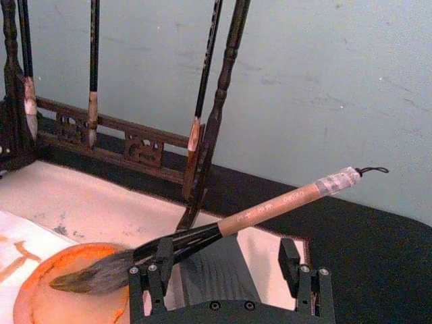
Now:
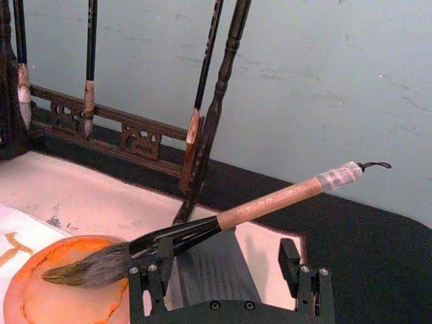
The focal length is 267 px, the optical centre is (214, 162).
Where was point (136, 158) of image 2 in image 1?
[139, 166]
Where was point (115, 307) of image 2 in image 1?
[120, 313]
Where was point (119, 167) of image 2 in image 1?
[123, 174]
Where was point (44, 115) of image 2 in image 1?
[49, 125]
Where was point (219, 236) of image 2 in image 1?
[221, 242]
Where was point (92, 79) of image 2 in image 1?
[95, 90]
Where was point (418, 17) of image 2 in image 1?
[415, 20]
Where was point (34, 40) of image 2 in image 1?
[39, 52]
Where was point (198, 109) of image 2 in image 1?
[198, 117]
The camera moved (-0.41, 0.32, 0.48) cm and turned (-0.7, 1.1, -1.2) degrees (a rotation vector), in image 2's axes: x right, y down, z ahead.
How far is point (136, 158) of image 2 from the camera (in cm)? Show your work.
In image 1: (139, 166)
Lens distortion: small
Without the rotation = (139, 166) rotated by (0.7, -1.1, 1.2) degrees = (133, 161)
Disparity in x = 133 - 136 = -3 px, too small to triangulate
Depth: about 31.4 cm
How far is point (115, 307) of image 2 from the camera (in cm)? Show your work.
In image 1: (120, 313)
Lens distortion: small
Without the rotation = (120, 313) rotated by (0.7, -1.1, 1.2) degrees = (112, 308)
Disparity in x = 112 - 115 = -3 px, too small to triangulate
Depth: about 19.3 cm
